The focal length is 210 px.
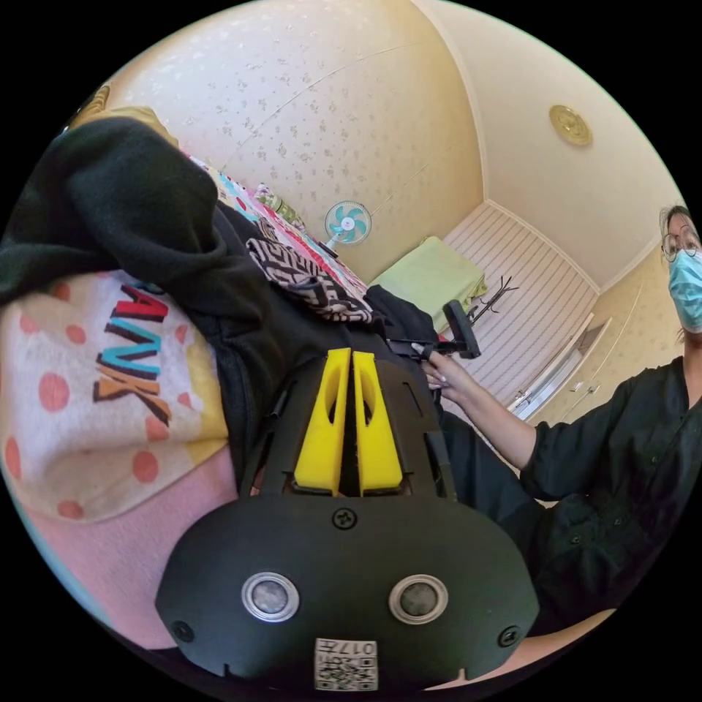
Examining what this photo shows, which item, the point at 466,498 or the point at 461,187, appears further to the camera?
the point at 461,187

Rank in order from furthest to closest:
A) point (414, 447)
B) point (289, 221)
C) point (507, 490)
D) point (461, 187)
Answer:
point (461, 187) → point (289, 221) → point (507, 490) → point (414, 447)

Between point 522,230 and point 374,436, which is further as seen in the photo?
point 522,230

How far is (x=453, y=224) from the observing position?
2.59 metres

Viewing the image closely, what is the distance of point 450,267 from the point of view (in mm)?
2338

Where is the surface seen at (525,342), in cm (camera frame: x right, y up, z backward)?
(222.5, 19.7, -215.4)

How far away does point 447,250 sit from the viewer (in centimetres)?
240.6

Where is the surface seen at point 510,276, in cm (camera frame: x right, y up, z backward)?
(219.1, 114.8, -228.5)

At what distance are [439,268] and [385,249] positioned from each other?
2.372ft

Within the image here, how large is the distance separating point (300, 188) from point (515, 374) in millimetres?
3075

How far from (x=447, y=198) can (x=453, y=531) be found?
325.9 centimetres

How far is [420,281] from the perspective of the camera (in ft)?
7.92

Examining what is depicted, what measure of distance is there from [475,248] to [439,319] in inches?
55.49

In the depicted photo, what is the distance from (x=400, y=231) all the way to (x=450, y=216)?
101.6cm

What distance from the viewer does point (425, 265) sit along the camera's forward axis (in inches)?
95.86

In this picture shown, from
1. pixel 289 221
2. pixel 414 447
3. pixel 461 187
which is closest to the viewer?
pixel 414 447

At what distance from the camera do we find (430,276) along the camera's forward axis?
94.05 inches

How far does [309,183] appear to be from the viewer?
1294 millimetres

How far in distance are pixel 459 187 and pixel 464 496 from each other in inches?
131.43

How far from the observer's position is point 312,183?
51.19 inches

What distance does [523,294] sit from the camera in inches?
86.46

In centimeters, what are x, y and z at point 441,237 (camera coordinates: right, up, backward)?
(131.7, 184.0, -269.1)

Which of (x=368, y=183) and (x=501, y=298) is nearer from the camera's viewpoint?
(x=368, y=183)
